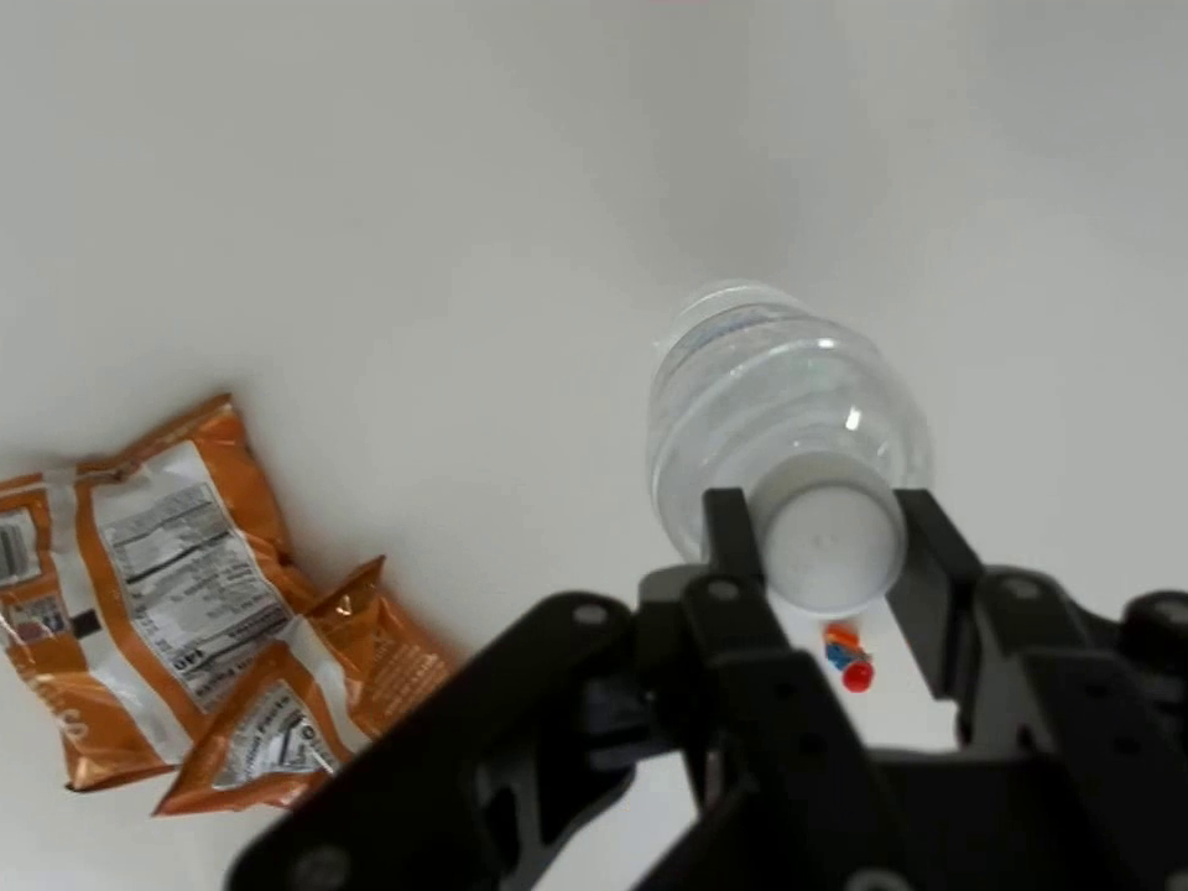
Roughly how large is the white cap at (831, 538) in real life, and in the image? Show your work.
Actual size ≈ 2.8 cm
Endpoints: (811, 453), (850, 614)
Size in the image = √((850 - 811)² + (614 - 453)²) = 166 px
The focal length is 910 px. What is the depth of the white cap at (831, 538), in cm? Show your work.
Distance from the camera = focal length × actual size / size in the image = 910 × 2.8 / 166 = 15.3 cm
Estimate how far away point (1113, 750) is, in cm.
8.8
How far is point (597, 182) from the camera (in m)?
0.372
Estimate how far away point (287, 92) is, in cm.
36.5
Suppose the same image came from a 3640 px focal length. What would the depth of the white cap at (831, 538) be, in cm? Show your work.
Distance from the camera = focal length × actual size / size in the image = 3640 × 2.8 / 166 = 61.4 cm
